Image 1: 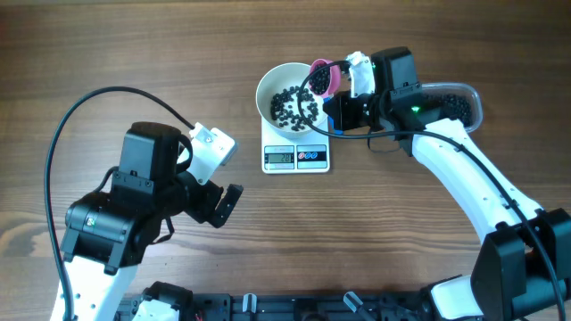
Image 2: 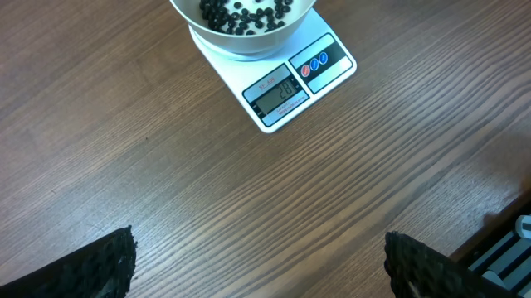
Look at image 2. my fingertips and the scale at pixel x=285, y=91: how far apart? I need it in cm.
26.1
